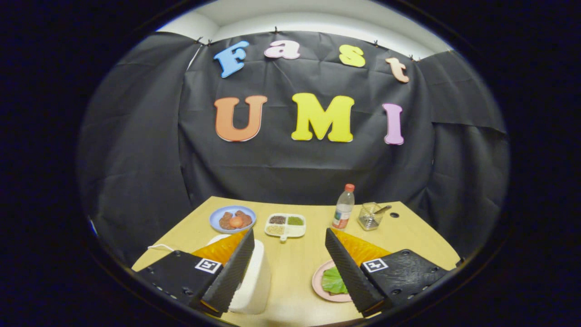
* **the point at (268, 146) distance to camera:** 78.3 centimetres
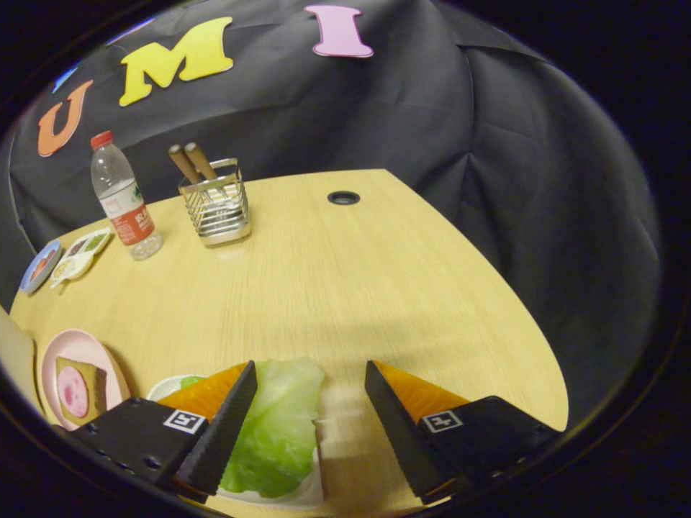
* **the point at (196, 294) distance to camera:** 22.5 centimetres
